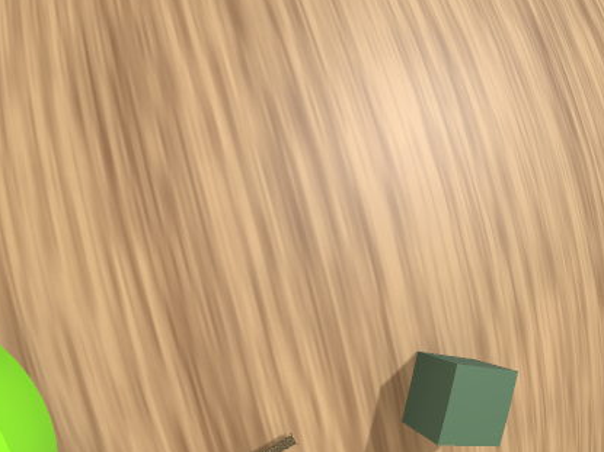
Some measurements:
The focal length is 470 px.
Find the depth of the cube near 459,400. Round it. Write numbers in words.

Seven inches.

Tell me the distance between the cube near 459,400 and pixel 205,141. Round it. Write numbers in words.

Six inches.

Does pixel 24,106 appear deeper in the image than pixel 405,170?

No.

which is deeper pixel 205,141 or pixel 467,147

Pixel 467,147.

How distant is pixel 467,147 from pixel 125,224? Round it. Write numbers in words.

Seven inches.

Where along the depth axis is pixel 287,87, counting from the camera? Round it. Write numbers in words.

Eight inches.

